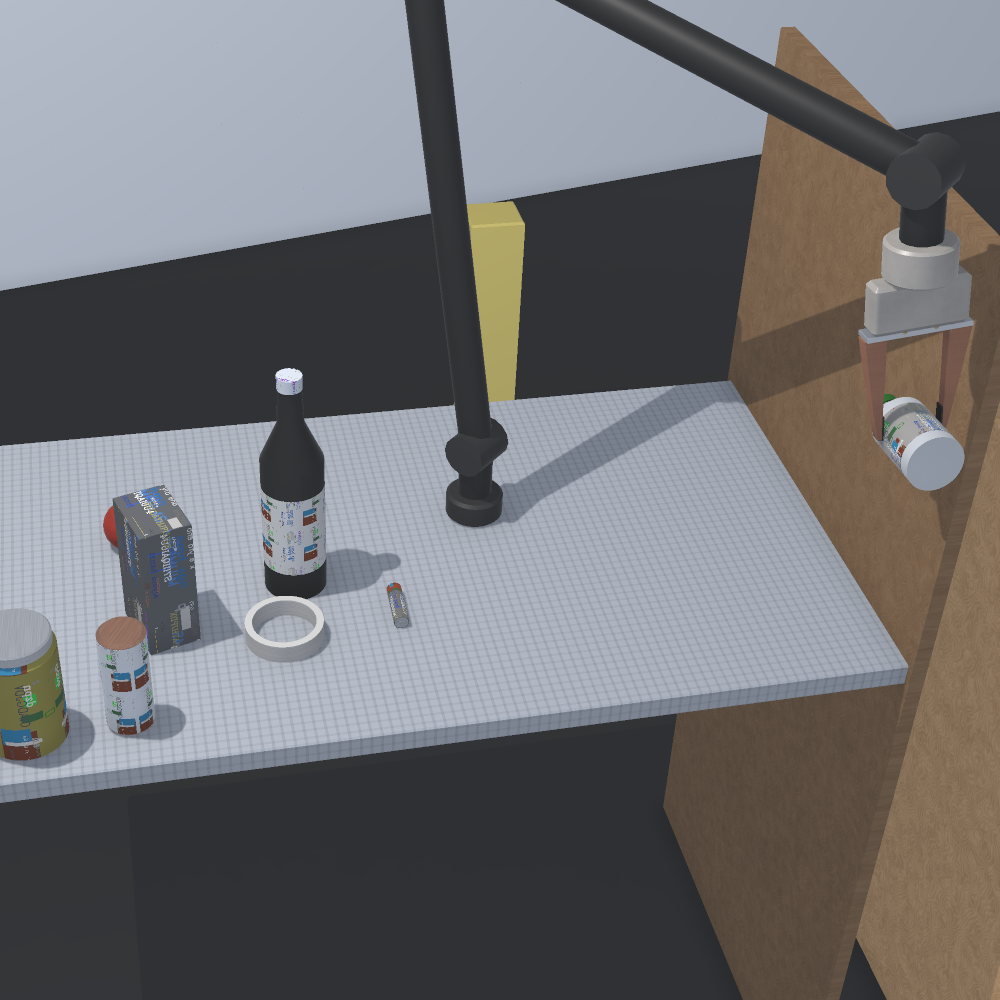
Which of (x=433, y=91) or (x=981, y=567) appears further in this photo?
(x=981, y=567)

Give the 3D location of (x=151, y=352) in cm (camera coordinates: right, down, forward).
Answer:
(-87.7, -37.1, 421.7)

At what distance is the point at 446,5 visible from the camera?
453.8 centimetres

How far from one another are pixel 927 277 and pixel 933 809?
3.684 feet

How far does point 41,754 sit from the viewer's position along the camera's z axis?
1807 millimetres

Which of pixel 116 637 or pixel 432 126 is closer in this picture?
pixel 116 637

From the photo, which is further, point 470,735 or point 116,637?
point 470,735

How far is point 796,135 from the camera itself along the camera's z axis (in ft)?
7.116

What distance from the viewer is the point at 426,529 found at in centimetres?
217.1

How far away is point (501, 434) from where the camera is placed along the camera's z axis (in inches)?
84.23

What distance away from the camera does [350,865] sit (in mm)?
2913

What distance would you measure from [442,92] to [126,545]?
2.052ft

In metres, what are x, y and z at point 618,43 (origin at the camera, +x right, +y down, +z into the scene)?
(0.343, -1.322, 4.853)

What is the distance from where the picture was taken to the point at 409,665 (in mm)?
1961

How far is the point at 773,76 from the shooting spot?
164.4 cm

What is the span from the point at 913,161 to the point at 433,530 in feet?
2.748

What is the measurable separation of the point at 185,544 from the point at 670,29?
0.769 m
